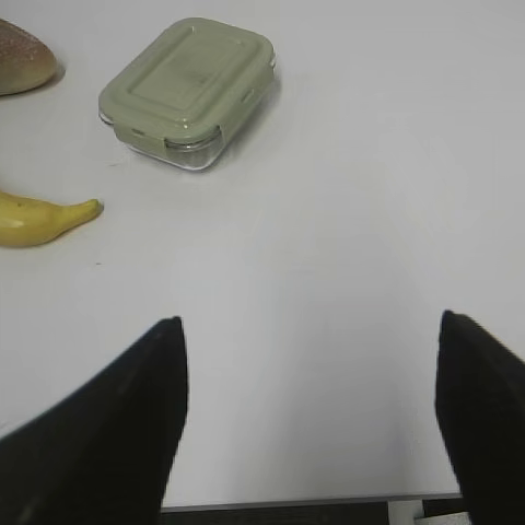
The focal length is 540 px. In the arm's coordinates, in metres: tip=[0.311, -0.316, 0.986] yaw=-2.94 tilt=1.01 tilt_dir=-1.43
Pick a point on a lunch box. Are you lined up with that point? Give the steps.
Lunch box: at (189, 93)
Going straight down, the gripper lands at: (271, 501)
Gap right in the picture ~ -0.073 m
Gap up in the picture ~ 0.283 m
Picture right, in the arm's axes = (cos(yaw), sin(yaw)) = (cos(-2.94), sin(-2.94)) = (-0.980, -0.200)
Picture up, in the arm's axes = (-sin(yaw), cos(yaw)) = (0.200, -0.980)
Move = gap right * picture right + gap up * picture up = -0.073 * (-0.980, -0.200) + 0.283 * (0.200, -0.980) = (0.128, -0.263) m
New position = tip + move = (0.311, -0.316) + (0.128, -0.263) = (0.439, -0.579) m
Distance to move = sqrt(0.128**2 + (-0.263)**2) = 0.292 m
Lined up (within 0.02 m)? 0.292 >= 0.02, so no
